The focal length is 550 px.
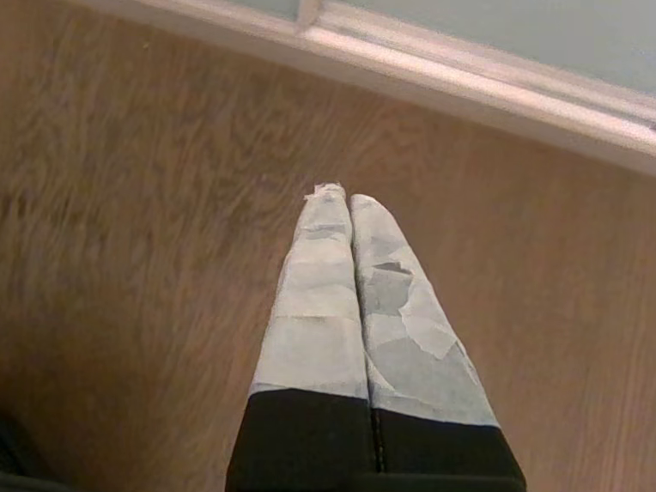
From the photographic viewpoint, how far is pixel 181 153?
2.305ft

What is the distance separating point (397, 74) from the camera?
679mm

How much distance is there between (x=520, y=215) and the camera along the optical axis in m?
0.756

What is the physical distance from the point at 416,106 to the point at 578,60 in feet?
0.723

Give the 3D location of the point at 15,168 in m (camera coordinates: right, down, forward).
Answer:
(-0.398, -0.098, 0.672)

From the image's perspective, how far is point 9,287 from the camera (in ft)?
2.157

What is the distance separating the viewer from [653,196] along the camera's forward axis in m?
0.784

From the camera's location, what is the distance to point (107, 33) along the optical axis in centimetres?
70.4

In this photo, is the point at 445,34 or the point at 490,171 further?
the point at 490,171

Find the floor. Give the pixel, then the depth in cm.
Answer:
(102, 209), 68.2 cm

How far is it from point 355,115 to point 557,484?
0.544m

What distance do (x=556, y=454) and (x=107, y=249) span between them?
24.86 inches

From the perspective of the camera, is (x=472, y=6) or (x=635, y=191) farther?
(x=635, y=191)

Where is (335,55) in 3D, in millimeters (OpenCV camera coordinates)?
(8, -235, 677)

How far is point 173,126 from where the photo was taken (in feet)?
2.310

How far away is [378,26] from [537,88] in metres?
0.202

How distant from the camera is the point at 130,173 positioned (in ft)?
2.269
